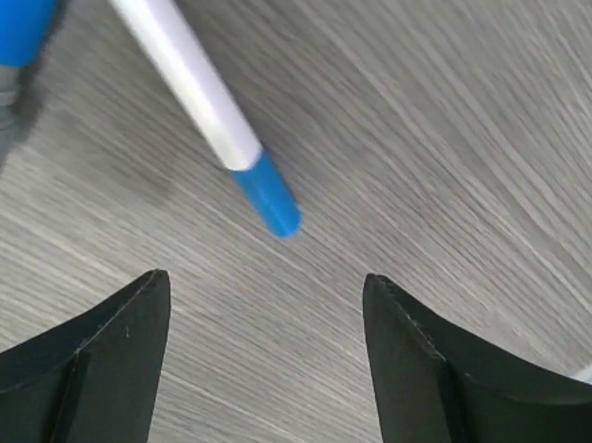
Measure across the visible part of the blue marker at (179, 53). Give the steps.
Real size ≈ 1.3 cm
Opposite edges: (157, 68), (198, 41)
Size in pixels = √((198 − 157)² + (68 − 41)²) = 49 px
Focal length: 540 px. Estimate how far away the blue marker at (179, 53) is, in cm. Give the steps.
Distance = focal length × real size / size in pixels = 540 × 1.3 / 49 = 14.3 cm
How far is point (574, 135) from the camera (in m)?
0.195
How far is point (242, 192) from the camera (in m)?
0.177
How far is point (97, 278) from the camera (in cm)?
18.2
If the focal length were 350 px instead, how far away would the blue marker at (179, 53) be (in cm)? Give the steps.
Distance = focal length × real size / size in pixels = 350 × 1.3 / 49 = 9.3 cm
